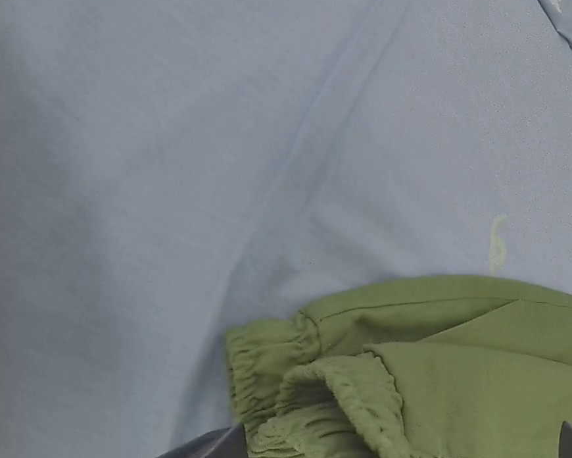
(1) Is pixel (471, 85) farther from the camera than pixel (214, 144)? Yes or no?
Solution: yes
(2) Of pixel (325, 135) and pixel (198, 318), which lies nearer to the camera?
Solution: pixel (198, 318)
(3) Report the depth value at pixel (288, 312). Give it in mm.
Solution: 133
(4) Need depth of pixel (552, 32) from the camera. Give it in mm.
Solution: 277
(5) Camera-to-pixel (226, 181) range in mm?
Solution: 128
